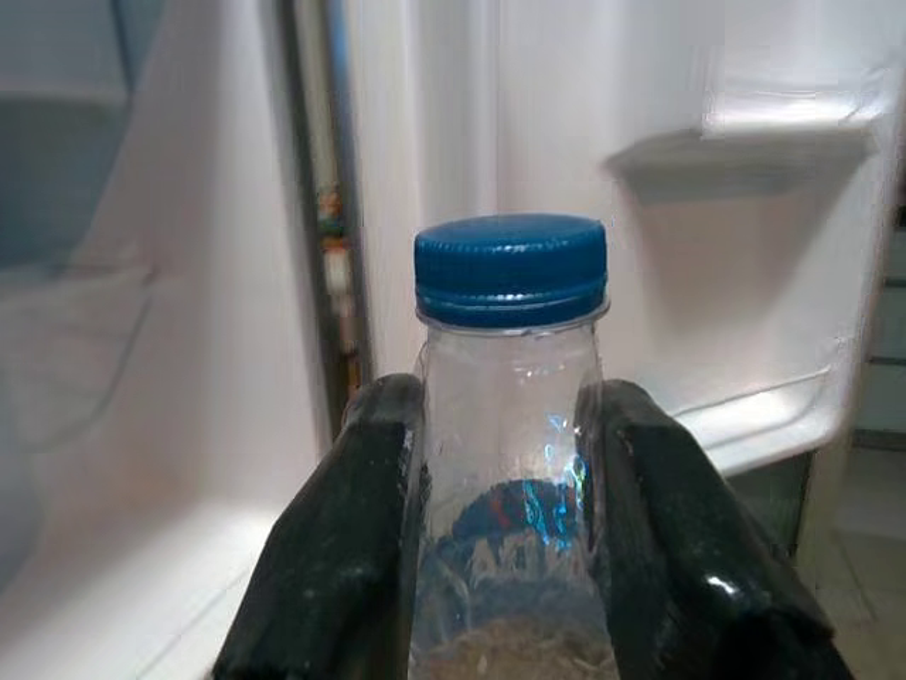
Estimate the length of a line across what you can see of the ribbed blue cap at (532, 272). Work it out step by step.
Real size ≈ 2.7 cm
Opposite edges: (415, 272), (606, 272)
Size in the image = 606 − 415 = 191 px
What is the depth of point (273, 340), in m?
0.370
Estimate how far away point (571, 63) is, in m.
0.339
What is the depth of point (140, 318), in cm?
40.0
